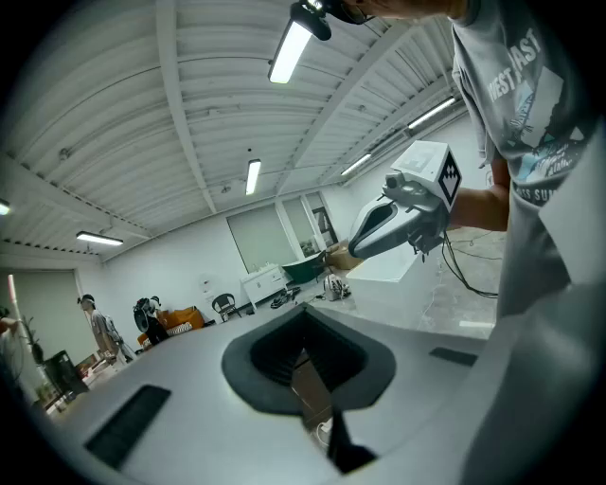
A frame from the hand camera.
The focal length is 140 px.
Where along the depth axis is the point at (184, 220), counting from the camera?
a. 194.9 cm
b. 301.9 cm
b

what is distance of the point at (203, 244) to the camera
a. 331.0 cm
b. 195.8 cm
a

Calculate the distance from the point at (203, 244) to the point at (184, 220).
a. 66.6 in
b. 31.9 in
b

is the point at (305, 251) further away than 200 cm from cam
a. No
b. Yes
b

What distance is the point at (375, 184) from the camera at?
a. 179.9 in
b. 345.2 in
a

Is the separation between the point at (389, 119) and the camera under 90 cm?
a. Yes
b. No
b

